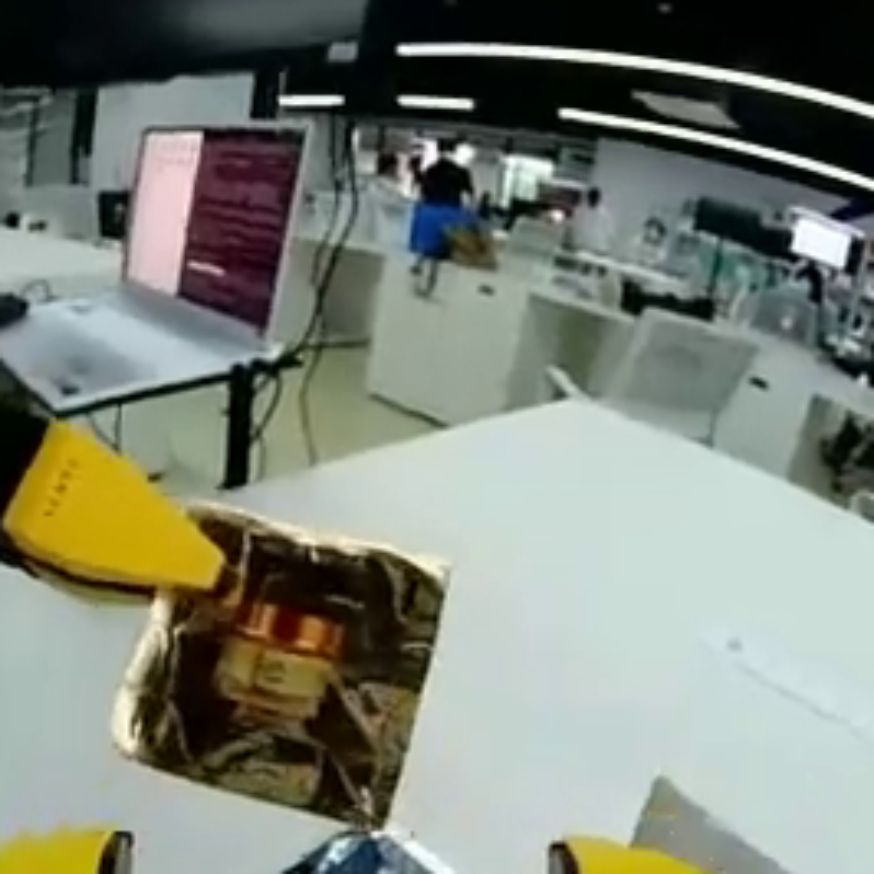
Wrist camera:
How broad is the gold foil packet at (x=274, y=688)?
Looks like 6.3 centimetres.
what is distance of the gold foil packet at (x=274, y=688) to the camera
Roughly 15.0 centimetres.
